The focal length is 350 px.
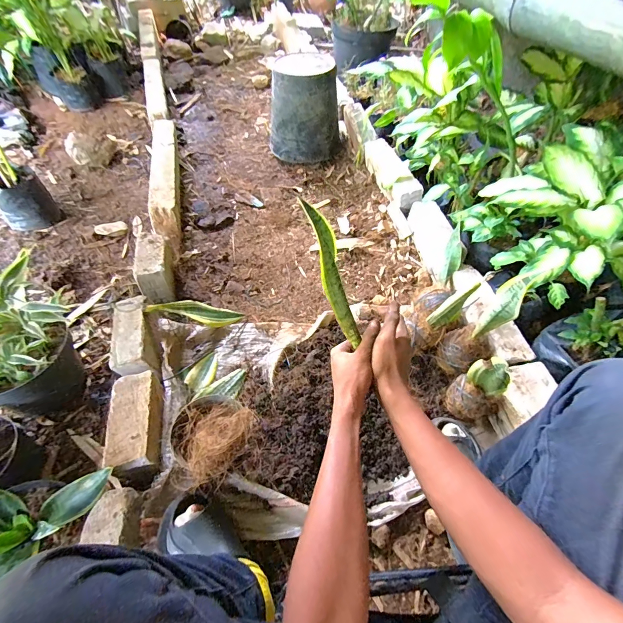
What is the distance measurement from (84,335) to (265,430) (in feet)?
1.854

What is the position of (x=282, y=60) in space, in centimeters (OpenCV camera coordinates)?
(-11.4, -99.6, 137.1)

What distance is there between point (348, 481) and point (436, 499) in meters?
0.103

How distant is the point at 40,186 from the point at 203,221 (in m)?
0.516

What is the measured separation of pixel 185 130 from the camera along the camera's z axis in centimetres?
163.3

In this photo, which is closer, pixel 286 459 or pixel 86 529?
pixel 86 529

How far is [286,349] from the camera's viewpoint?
89.7 centimetres

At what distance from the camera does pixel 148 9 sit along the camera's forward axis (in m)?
2.069

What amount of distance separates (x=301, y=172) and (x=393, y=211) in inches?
18.87

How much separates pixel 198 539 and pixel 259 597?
0.517ft

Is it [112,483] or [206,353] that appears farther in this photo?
[206,353]

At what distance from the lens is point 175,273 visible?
995mm

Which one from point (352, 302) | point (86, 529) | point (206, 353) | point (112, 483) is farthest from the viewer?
point (352, 302)

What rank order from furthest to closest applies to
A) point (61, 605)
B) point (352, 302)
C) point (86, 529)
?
1. point (352, 302)
2. point (86, 529)
3. point (61, 605)

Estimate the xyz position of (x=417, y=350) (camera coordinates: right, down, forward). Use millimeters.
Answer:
(264, 97, 860)

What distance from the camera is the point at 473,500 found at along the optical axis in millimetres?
371

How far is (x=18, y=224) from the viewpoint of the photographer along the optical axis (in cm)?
111.0

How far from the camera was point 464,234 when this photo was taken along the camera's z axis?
101.1 centimetres

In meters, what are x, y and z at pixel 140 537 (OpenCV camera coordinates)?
(-0.283, 0.374, 0.572)

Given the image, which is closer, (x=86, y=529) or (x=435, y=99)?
(x=86, y=529)

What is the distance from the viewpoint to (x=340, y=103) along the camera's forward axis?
157.1 cm

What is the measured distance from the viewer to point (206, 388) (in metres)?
0.821

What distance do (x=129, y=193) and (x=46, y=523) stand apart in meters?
1.133
